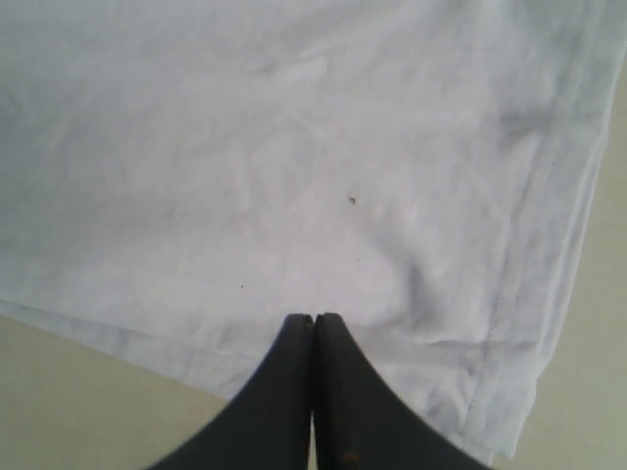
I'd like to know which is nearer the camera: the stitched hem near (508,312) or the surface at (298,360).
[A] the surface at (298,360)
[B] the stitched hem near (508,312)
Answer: A
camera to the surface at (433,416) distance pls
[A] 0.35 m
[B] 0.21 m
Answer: B
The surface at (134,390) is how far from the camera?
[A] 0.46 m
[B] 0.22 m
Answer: B
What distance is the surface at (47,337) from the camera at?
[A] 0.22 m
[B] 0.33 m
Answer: A
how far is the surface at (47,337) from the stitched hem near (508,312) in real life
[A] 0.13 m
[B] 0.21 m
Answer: B
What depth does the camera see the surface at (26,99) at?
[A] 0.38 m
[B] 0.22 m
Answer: B
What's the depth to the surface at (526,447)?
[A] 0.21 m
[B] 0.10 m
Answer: A
